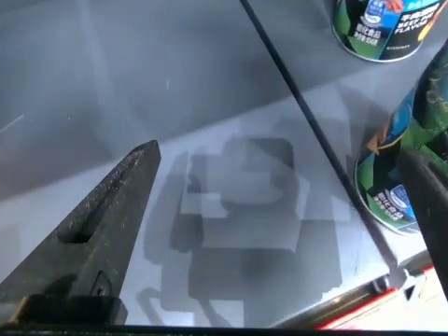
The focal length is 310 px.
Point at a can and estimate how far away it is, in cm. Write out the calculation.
Pixel: (381, 27)
Edges: (333, 31), (428, 31)
Apparent span = 428 − 333 = 95 px
Actual span ≈ 6.3 cm
Depth = focal length × actual span ÷ apparent span = 310 × 6.3 ÷ 95 = 20.6 cm
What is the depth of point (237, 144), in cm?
19.4
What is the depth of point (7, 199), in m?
0.180
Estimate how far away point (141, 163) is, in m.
0.113
